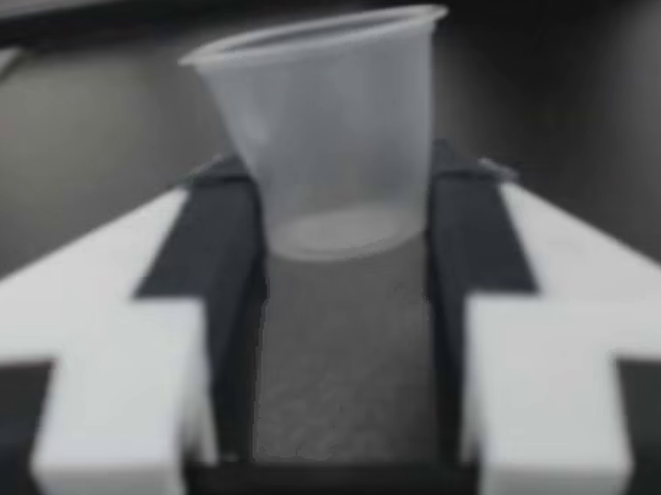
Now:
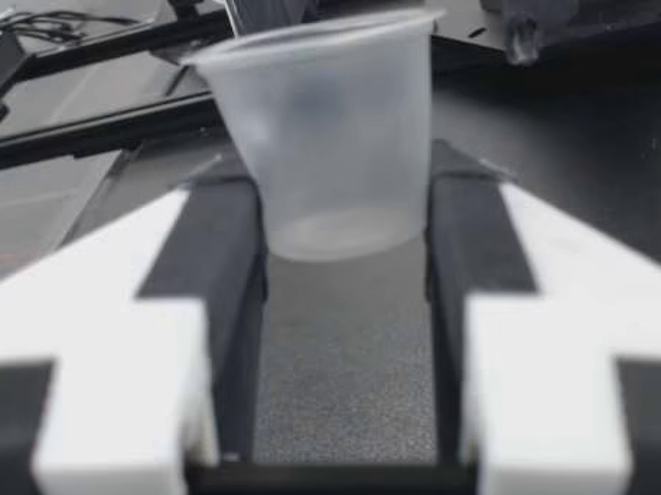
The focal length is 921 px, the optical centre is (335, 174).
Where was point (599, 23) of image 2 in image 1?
out of view
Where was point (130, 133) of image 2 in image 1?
[31, 30]
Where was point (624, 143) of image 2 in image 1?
[543, 51]
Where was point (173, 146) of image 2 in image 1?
[76, 45]
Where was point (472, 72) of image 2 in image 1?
out of view
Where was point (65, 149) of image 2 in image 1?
out of view
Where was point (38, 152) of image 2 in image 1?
out of view
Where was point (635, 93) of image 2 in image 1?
[559, 10]
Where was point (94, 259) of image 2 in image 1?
on the gripper
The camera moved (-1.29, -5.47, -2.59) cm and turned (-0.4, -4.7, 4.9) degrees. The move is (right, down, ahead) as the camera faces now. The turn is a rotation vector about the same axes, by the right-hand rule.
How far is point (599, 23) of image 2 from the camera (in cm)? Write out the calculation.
Same point in image 1: out of view, so can't triangulate
Depth by eye ≈ 48.4 cm
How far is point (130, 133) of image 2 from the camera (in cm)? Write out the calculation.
Same point in image 1: (31, 30)
Lens distortion: small
With the camera's turn undone = (31, 30) rotated by (0.4, 4.7, -4.9) degrees = (101, 50)
Shift in y = 50 - 133 = -83 px
Pixels from centre = 50 - 174 = -124 px
Depth = (focal length · move down - pixels from centre · move ahead) / shift = (921 · (-5.47) - (-124) · (-2.59)) / (-83) = (-5037.87 - 321.16) / (-83) = -5359.03 / (-83) = 64.6 cm
